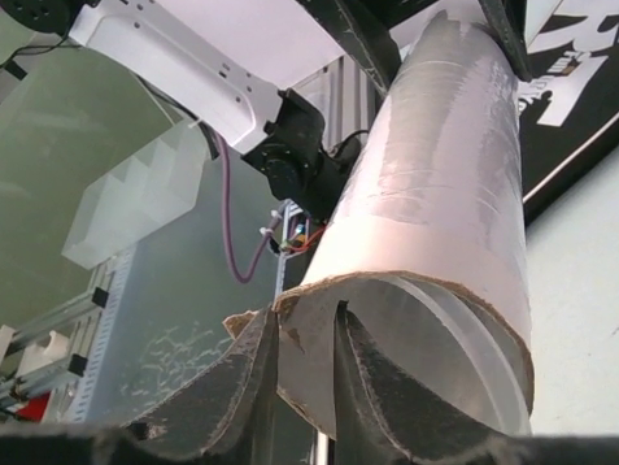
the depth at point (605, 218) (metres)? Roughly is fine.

0.45

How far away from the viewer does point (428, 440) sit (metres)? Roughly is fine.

0.07

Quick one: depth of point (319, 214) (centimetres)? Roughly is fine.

65

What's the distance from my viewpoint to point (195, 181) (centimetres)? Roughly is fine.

94

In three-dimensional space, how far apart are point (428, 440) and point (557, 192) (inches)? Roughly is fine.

18

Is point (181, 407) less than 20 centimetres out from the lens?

yes

